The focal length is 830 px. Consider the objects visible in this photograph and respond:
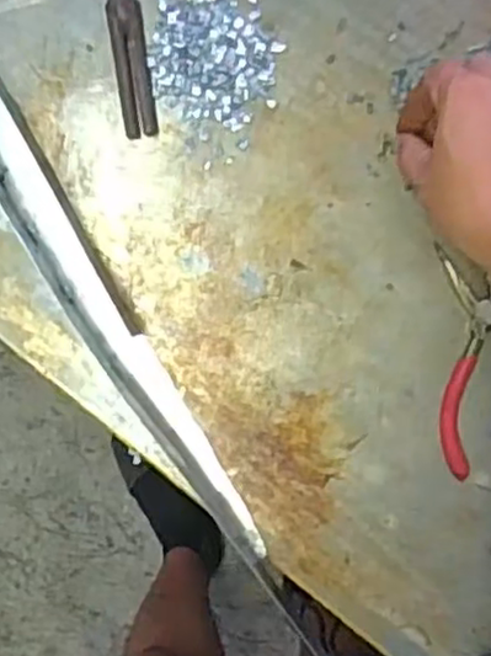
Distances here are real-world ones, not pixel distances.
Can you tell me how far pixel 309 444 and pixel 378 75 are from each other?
0.790 feet

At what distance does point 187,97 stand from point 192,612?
2.186 ft

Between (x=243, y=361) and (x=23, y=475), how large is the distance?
2.858 feet

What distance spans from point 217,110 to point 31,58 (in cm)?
12.5

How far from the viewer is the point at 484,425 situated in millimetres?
550

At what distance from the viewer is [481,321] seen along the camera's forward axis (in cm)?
54.1

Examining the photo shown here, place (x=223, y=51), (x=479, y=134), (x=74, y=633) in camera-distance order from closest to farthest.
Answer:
(x=479, y=134)
(x=223, y=51)
(x=74, y=633)

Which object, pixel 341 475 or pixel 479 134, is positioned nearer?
pixel 479 134

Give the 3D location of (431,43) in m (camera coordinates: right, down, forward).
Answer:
(0.116, -0.178, 0.542)

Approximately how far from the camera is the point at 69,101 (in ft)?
1.771

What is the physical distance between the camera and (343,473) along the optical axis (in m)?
0.553

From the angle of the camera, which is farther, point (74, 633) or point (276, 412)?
point (74, 633)

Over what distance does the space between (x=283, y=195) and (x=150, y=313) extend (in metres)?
0.116

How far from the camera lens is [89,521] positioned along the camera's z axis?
4.310 ft

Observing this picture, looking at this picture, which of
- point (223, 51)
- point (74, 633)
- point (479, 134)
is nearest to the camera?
point (479, 134)

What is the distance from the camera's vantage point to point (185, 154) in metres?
0.542

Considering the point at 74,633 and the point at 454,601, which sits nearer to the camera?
the point at 454,601

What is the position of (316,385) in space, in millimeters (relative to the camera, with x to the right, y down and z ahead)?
(47, 38, 548)

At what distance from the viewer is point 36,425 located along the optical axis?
51.80 inches

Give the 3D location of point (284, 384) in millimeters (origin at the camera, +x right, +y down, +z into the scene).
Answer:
(26, 38, 548)

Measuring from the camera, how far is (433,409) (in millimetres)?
548

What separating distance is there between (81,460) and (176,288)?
82.8 centimetres

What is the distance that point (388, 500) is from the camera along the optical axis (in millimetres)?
553
